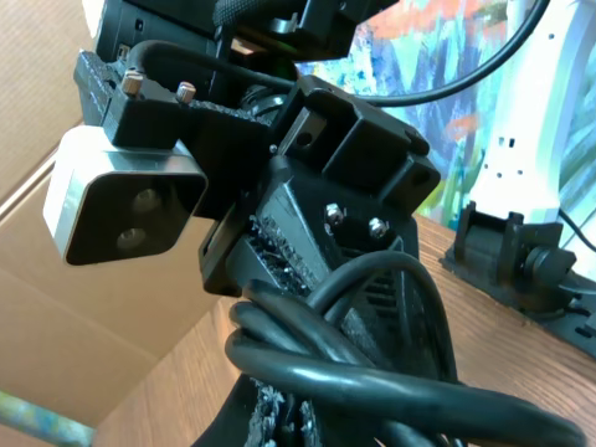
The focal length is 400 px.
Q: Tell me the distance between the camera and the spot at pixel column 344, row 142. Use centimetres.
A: 14.9 centimeters.
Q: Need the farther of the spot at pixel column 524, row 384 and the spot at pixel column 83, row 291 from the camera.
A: The spot at pixel column 83, row 291.
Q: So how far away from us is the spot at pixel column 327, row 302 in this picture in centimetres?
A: 9.3 centimeters.
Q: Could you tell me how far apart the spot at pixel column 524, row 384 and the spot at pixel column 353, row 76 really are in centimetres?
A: 69.2 centimeters.
